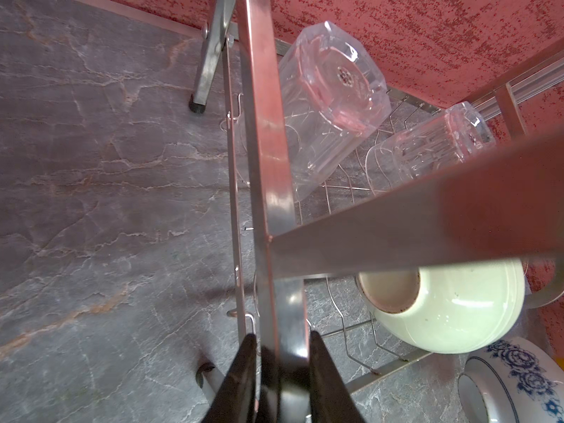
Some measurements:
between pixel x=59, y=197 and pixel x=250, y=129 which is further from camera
pixel x=59, y=197

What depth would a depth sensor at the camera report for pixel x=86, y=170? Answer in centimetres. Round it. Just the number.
19

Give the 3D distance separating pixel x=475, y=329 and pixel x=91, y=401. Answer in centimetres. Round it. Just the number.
25

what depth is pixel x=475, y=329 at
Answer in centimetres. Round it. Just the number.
15

